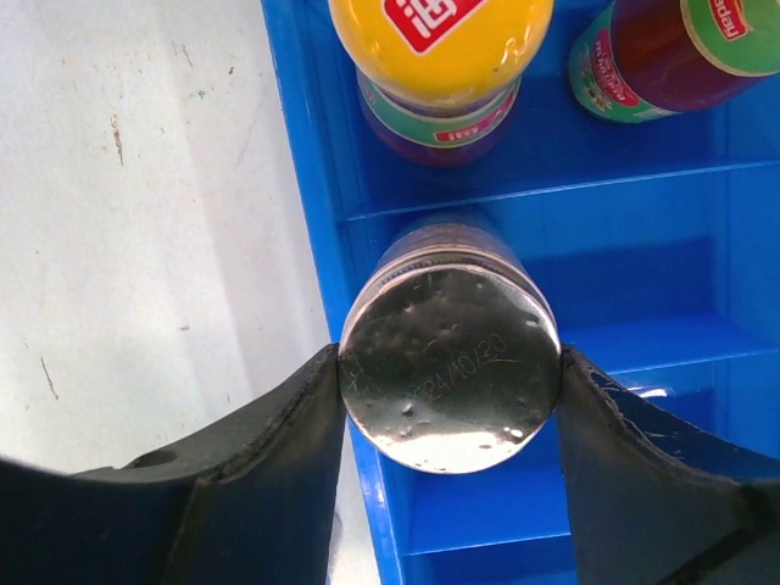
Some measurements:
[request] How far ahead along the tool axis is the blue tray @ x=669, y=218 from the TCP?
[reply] 12.2cm.
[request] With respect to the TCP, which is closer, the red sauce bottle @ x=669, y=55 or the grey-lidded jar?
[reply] The grey-lidded jar.
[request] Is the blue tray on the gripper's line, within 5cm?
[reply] No.
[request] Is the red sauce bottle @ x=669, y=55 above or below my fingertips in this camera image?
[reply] Above.
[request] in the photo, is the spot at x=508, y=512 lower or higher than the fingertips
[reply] Lower.
